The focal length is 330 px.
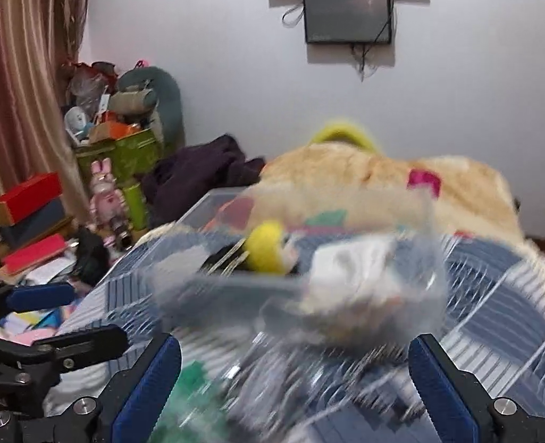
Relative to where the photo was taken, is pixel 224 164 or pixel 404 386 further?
pixel 224 164

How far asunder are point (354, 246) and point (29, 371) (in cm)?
24.4

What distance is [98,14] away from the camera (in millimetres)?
1669

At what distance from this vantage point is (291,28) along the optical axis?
1.411 m

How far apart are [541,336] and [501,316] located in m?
0.042

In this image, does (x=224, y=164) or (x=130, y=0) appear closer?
(x=224, y=164)

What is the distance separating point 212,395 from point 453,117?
5.149 ft

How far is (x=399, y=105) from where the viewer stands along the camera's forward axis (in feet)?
4.619

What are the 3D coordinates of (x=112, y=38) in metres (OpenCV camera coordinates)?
(-1.047, -1.215, 1.724)

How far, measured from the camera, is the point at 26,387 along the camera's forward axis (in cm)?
8.7

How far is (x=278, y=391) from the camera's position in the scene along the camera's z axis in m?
0.198

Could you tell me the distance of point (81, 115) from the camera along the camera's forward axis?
5.554 ft

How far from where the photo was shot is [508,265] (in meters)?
0.264

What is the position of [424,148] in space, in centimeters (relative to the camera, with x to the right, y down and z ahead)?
(72.7, -37.2, 145.4)

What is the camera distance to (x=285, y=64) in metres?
1.511

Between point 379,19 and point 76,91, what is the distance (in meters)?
1.765

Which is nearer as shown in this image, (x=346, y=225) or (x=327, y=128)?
(x=346, y=225)

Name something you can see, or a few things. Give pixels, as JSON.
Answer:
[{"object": "clear bag", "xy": [264, 389]}]
